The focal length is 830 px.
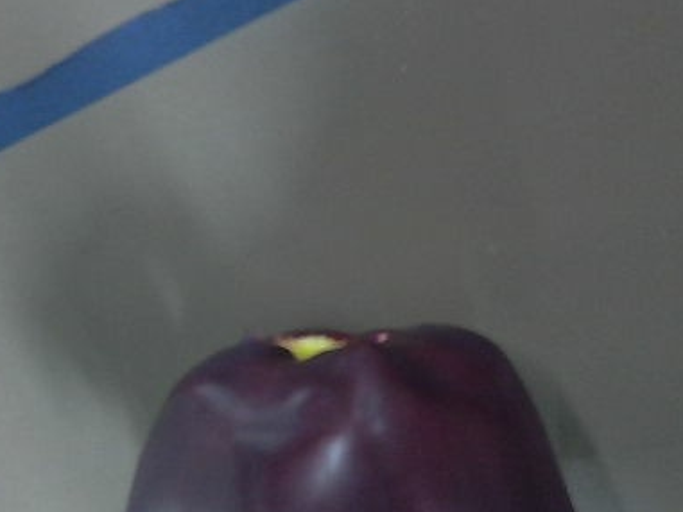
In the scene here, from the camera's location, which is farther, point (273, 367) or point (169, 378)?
point (169, 378)

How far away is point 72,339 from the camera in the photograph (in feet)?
0.54

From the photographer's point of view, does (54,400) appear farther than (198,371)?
Yes

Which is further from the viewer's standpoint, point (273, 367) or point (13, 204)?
point (13, 204)

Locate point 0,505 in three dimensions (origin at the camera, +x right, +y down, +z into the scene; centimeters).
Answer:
(-7.5, 5.5, 17.7)

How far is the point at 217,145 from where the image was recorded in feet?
0.50

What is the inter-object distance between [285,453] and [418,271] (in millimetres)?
50

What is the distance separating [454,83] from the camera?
5.76 inches

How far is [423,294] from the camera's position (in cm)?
15.7

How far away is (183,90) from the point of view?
150 millimetres

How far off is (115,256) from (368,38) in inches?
2.47

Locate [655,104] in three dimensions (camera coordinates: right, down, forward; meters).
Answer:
(0.053, -0.025, 0.145)

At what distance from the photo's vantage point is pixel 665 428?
0.16m

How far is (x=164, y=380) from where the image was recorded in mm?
166

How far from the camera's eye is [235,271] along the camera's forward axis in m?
0.16

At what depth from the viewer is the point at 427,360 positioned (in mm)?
136

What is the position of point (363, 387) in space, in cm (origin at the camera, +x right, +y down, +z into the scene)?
(0.3, 1.9, 12.1)

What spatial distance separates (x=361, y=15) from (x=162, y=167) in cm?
4.5

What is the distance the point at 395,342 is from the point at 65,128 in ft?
0.24

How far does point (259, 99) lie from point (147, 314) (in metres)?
0.05
